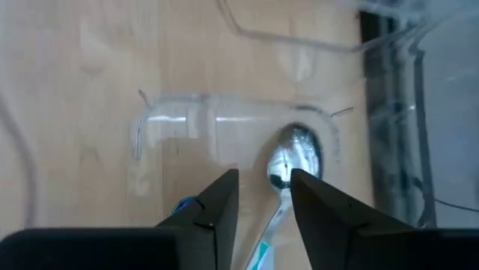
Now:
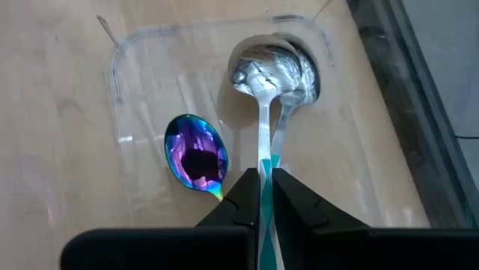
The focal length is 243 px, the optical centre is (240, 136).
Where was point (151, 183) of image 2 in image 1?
hidden
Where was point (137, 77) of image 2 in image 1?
[159, 139]
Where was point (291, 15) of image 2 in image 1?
[312, 107]
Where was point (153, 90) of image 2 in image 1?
[170, 154]
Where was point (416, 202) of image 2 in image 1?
out of view
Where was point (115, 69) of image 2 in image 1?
[141, 127]
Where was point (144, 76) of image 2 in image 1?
[165, 139]
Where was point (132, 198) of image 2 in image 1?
hidden
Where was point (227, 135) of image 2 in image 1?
hidden
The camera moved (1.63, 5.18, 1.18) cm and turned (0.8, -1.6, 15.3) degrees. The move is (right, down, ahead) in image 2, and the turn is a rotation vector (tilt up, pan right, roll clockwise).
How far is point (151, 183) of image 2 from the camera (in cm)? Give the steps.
Same point in image 1: hidden, so can't triangulate
Estimated depth ≈ 13.5 cm
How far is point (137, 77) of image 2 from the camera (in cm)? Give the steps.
Same point in image 1: (159, 139)
Lens distortion: small
Corrected for the turn = (159, 139) rotated by (-0.8, 1.6, -15.3) degrees = (170, 163)
Disparity in y = 163 − 77 = 86 px
Pixels from centre = 163 − 136 = 27 px
Depth = (focal length × move down − pixels from centre × move ahead) / disparity = (243 × 5.18 − 27 × 1.18) / 86 = (1258.74 − 31.86) / 86 = 1226.88 / 86 = 14.3 cm
